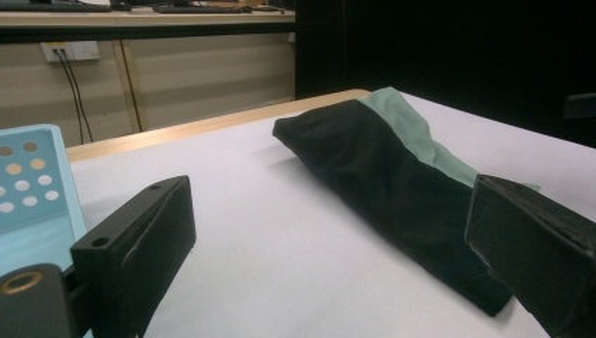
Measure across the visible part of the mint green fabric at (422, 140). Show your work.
Real size ≈ 14.6 cm
Edge pixels: (375, 92), (465, 184)
Size in the image = √((465 − 375)² + (184 − 92)²) = 129 px
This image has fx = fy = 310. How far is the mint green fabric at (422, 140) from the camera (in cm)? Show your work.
Depth = focal length × real size / size in the image = 310 × 14.6 / 129 = 35.1 cm
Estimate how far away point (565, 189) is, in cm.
36.7
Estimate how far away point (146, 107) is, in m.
1.420
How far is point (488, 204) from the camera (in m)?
0.084
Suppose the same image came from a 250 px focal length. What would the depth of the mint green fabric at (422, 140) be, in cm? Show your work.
Depth = focal length × real size / size in the image = 250 × 14.6 / 129 = 28.3 cm
